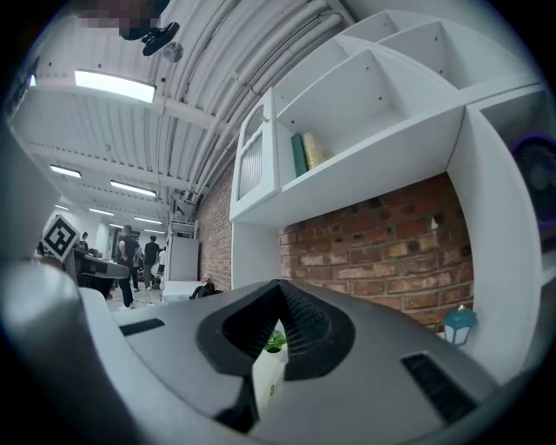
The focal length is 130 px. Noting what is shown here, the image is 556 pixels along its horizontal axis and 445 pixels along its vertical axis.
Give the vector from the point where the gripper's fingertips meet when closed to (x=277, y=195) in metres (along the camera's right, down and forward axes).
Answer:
(0.001, -0.114, 0.237)

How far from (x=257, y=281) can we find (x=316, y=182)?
0.459m

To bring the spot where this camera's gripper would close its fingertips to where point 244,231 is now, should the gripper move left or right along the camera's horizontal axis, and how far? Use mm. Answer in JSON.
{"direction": "left", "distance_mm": 143}

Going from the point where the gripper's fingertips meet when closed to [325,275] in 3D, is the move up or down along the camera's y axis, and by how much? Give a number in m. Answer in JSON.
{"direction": "down", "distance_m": 0.189}

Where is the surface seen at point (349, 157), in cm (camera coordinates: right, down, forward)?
(12.5, -10.9, 20.6)

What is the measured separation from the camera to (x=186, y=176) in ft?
8.912

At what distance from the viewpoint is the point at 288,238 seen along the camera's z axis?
70.9 centimetres

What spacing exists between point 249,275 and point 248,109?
153.6 cm

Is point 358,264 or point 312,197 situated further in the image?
point 358,264

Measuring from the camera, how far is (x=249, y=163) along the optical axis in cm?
50.3

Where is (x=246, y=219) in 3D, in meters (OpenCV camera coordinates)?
(-0.134, 0.002, 0.520)

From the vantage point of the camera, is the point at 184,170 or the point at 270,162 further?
the point at 184,170

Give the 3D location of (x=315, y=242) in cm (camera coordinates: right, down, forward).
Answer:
(16.4, 10.5, 58.1)

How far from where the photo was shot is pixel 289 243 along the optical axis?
2.288ft

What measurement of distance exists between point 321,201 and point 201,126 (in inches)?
78.90

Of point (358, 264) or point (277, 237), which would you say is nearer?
point (358, 264)

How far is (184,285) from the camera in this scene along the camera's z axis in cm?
145.0

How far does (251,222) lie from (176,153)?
269.7 centimetres

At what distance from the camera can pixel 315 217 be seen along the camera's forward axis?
1.978 feet

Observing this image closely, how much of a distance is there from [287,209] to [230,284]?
1.108 meters

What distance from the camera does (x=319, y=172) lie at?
0.251 meters

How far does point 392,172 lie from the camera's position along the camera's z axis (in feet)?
0.778

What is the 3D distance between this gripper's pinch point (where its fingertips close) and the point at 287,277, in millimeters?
619

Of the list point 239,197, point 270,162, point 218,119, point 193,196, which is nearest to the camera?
point 270,162

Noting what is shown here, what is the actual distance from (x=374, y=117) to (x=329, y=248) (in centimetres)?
55.8

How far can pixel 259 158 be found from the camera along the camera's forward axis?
44.4cm

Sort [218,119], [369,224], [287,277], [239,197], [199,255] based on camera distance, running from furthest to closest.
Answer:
[199,255]
[218,119]
[287,277]
[239,197]
[369,224]
